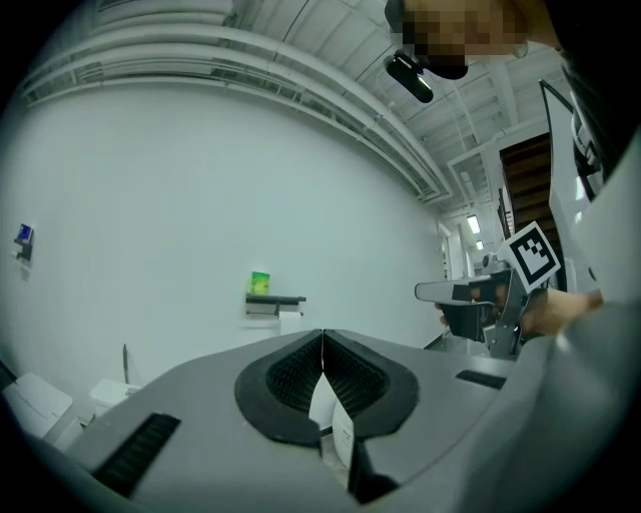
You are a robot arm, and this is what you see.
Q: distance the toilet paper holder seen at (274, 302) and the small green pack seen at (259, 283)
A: Somewhere around 5 inches.
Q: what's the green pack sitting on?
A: it's sitting on the dark shelf mounted on the wall.
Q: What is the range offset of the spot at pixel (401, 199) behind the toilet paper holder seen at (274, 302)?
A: The spot at pixel (401, 199) sits 40 inches further back.
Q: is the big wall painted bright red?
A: no, it's white.
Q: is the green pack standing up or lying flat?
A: the green pack is standing upright.
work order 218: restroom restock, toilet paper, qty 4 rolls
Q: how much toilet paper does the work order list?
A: 4 rolls
